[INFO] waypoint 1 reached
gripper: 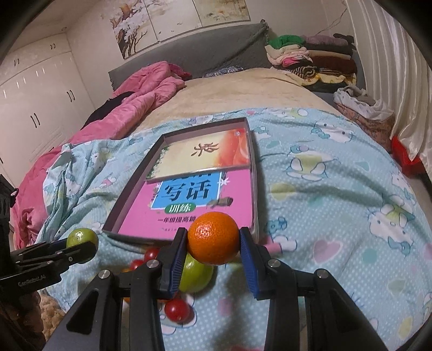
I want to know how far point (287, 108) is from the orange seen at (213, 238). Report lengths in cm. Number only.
44.3
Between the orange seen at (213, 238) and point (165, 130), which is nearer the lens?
orange seen at (213, 238)
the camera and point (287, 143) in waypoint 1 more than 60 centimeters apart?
no
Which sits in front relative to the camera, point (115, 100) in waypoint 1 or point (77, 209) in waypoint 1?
point (77, 209) in waypoint 1
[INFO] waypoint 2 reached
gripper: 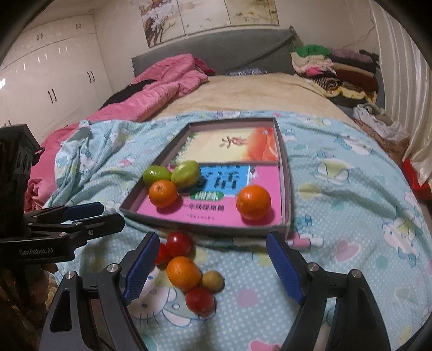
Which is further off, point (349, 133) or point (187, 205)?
point (349, 133)
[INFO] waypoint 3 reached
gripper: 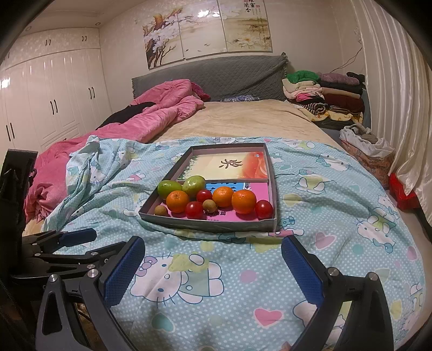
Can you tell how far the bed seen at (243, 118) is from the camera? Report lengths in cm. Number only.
85.6
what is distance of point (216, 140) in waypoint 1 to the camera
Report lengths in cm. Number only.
34.3
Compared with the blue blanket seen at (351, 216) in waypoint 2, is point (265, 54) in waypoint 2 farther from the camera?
yes
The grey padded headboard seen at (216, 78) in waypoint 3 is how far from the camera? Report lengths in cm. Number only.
172.7
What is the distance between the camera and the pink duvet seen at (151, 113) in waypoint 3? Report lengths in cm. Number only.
86.0
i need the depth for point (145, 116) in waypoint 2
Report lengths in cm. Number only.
60.2
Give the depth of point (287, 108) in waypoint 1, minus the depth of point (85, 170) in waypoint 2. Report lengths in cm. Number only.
5.6
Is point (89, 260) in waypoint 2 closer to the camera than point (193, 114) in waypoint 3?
yes
